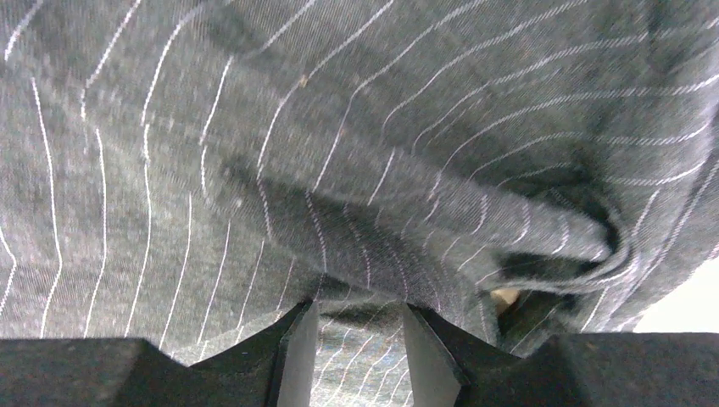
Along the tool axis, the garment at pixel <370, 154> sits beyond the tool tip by 1.2 cm.
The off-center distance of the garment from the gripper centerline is 0.4 cm to the right.
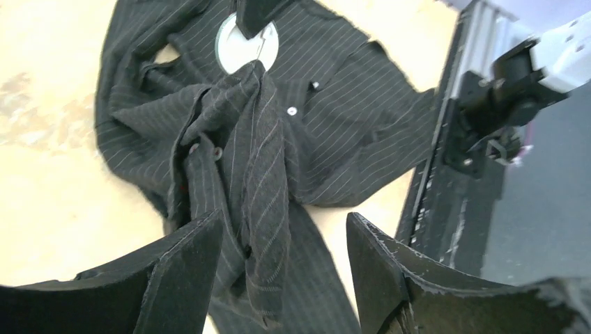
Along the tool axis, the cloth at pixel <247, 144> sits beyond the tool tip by 6.3 cm.
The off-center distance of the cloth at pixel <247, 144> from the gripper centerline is 2.7 cm to the left.
